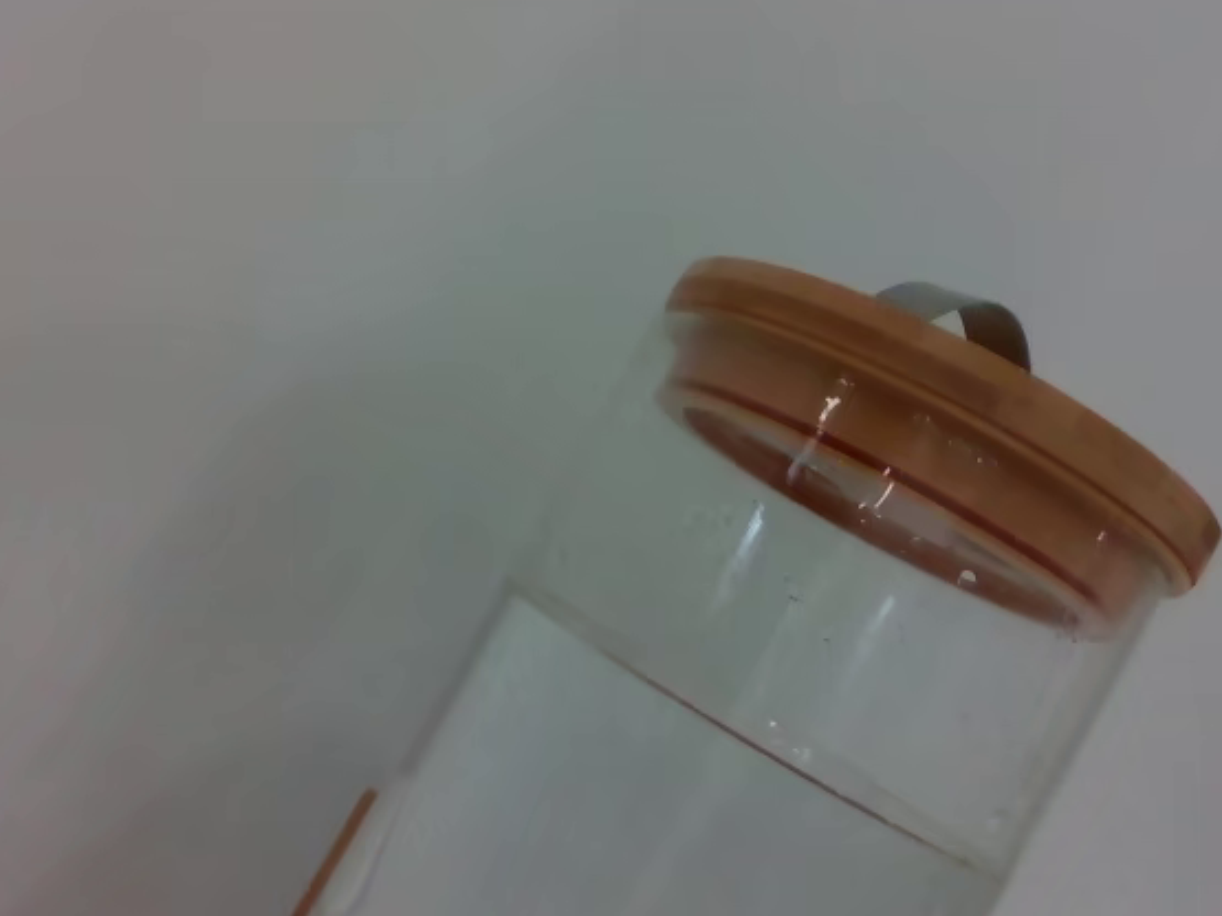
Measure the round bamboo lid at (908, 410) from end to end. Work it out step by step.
Actual size ≈ 13.8 cm
Edges: (676, 289), (1205, 564)
Size in pixels = sqrt((1205 - 676)^2 + (564 - 289)^2) = 596 px
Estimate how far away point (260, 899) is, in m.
0.452
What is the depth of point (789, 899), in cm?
29.1
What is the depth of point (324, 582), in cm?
43.3
